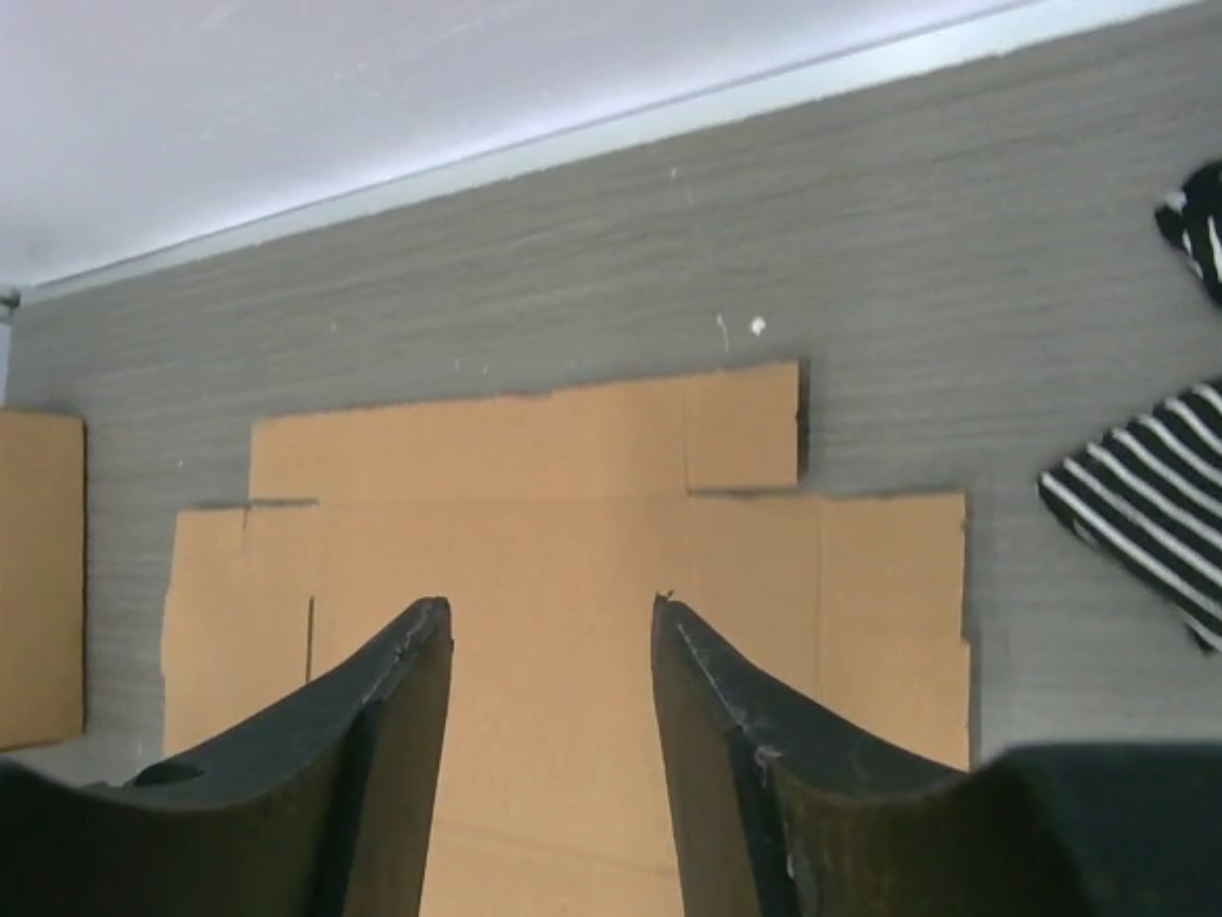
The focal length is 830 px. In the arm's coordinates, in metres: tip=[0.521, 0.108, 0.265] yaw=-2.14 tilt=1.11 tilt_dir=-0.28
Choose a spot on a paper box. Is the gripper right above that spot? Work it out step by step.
Paper box: at (568, 524)
Spot straight below the gripper: (826, 631)
Error right in the picture: about -0.130 m
Error up in the picture: about 0.057 m
Picture right, in the arm's axes = (cos(yaw), sin(yaw)) = (cos(-2.14), sin(-2.14)) = (-0.539, -0.842)
Picture up, in the arm's axes = (-sin(yaw), cos(yaw)) = (0.842, -0.539)
Move = error right * picture right + error up * picture up = -0.130 * (-0.539, -0.842) + 0.057 * (0.842, -0.539) = (0.118, 0.079) m
New position = tip + move = (0.521, 0.108) + (0.118, 0.079) = (0.639, 0.187) m
Length of the move = sqrt(0.118^2 + 0.079^2) = 0.142 m
Lined up (within 0.02 m)? 0.142 >= 0.02, so no
